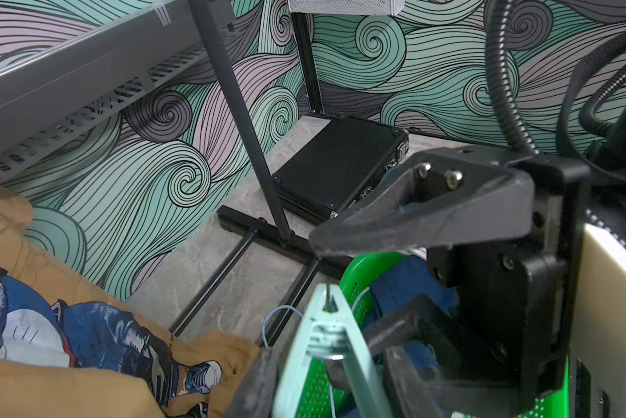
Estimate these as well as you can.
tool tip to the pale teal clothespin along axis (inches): 0.5
